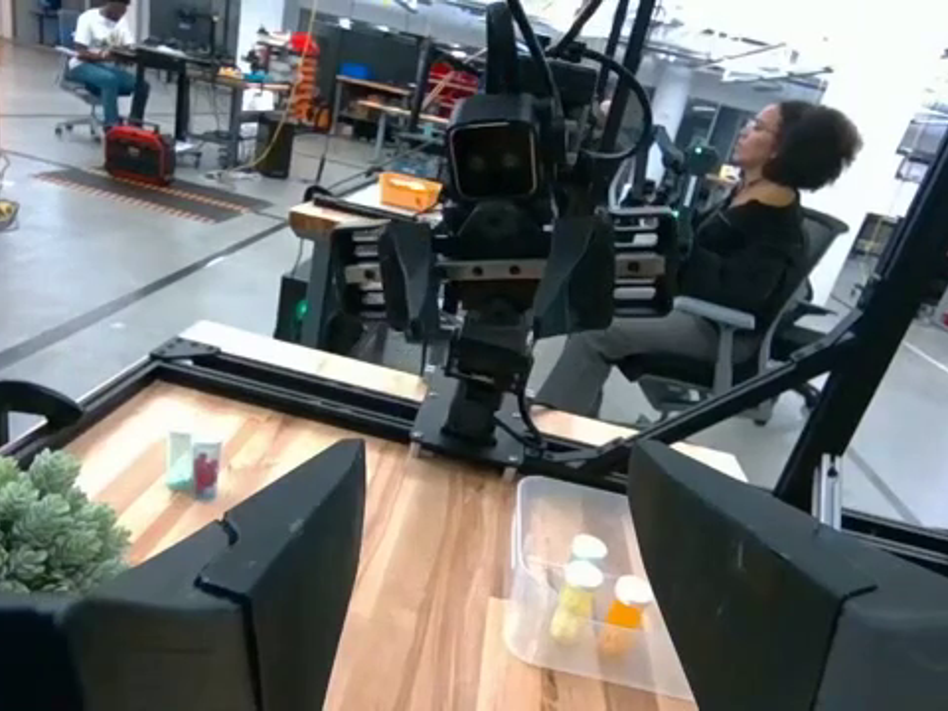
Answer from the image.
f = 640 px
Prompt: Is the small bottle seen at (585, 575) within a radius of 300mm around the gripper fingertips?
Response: No.

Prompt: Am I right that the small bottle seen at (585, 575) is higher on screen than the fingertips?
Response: No.

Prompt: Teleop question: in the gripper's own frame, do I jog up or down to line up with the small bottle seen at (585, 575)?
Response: Down.

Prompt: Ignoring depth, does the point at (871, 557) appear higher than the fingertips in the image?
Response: No.

